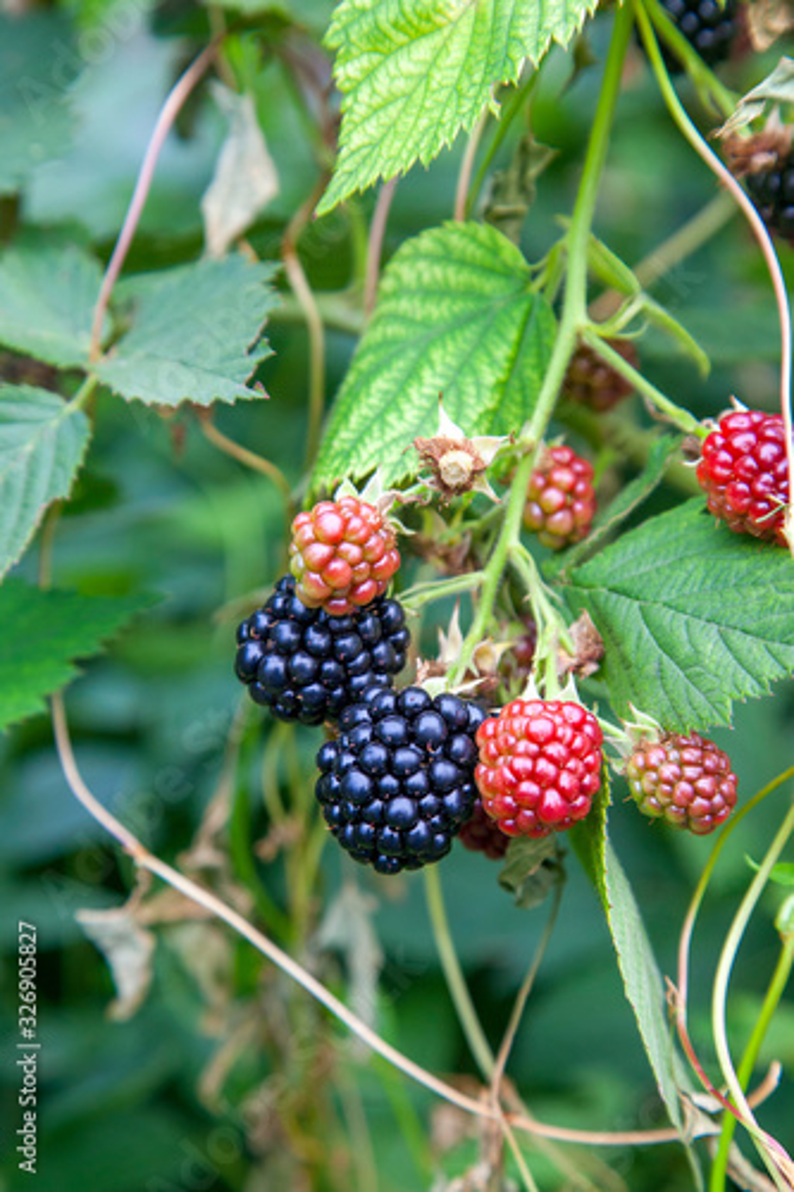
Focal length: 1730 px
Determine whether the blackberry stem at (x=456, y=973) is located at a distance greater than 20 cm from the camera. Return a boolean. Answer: True
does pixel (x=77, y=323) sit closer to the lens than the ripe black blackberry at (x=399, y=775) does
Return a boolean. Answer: False
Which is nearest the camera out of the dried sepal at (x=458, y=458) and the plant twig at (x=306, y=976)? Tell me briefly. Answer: The dried sepal, it seems.
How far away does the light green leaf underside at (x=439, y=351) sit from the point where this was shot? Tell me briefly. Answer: Its depth is about 23 cm.
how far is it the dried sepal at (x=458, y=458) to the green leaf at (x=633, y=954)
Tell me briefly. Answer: Close to 6 cm.
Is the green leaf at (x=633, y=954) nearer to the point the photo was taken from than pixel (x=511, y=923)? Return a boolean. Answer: True
